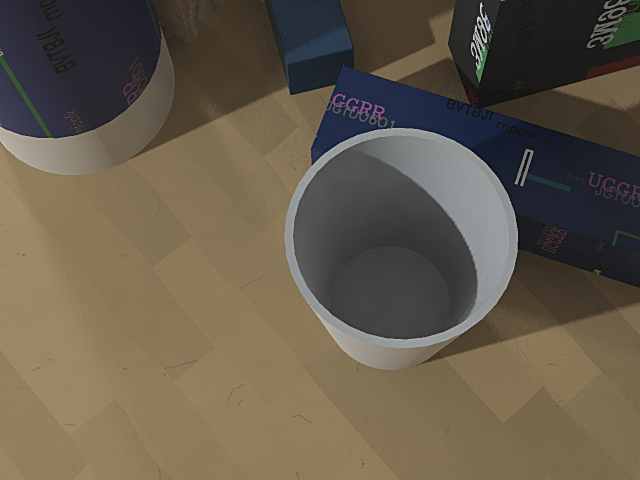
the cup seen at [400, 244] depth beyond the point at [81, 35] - 7.7 centimetres.
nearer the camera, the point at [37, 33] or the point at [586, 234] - The point at [37, 33].
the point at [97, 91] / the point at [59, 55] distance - 3.6 centimetres.
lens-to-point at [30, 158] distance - 46.8 centimetres.
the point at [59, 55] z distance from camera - 38.2 centimetres.
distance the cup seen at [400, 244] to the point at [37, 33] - 17.6 centimetres.
